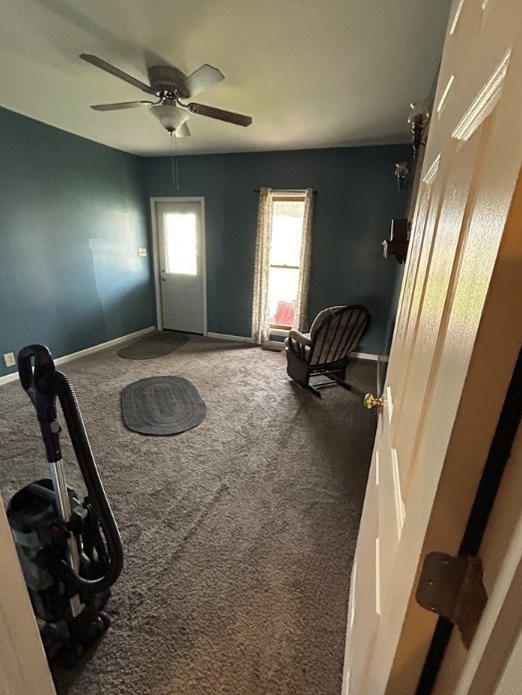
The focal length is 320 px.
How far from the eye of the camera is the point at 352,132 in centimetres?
321

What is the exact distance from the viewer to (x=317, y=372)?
3.38 m

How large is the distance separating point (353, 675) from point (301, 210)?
173 inches

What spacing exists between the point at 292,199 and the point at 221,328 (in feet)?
7.05

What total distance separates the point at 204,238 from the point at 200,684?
180 inches

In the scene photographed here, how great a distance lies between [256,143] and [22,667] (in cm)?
439

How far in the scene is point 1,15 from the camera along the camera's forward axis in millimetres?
1730

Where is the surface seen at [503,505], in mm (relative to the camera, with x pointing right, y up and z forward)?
(246, -159, 312)

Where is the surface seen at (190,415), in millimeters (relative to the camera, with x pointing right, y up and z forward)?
(-611, -588, 2773)

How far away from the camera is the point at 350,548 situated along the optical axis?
62.9 inches

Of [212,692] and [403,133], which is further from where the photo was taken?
[403,133]

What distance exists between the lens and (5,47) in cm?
200

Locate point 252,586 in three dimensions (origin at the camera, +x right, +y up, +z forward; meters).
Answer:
(-0.04, -1.07, 1.42)

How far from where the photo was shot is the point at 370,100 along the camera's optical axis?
2.47 m

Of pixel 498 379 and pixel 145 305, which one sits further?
pixel 145 305

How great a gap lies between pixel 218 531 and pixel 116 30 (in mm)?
2848

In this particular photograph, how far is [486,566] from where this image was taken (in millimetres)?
327

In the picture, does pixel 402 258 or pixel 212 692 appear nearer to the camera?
pixel 212 692

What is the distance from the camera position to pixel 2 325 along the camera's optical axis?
3.27 m

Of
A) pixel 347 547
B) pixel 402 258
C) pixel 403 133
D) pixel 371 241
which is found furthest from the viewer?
pixel 371 241

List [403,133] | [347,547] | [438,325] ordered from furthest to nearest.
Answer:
1. [403,133]
2. [347,547]
3. [438,325]

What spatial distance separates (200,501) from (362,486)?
1.03 metres

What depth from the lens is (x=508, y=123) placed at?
0.28 metres
